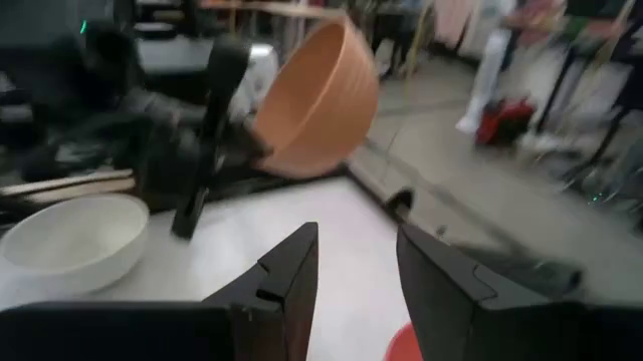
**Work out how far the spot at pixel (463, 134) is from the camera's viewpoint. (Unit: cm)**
Around 314.5cm.

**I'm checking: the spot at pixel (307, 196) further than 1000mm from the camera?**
no

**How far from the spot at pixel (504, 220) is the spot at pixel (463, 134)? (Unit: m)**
They're about 1.358m apart.

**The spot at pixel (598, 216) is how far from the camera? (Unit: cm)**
The camera is 207.5cm from the spot at pixel (598, 216).

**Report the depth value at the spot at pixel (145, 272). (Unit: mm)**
I'd say 445mm.

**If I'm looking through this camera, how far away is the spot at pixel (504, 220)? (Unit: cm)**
Looks like 200.1cm.

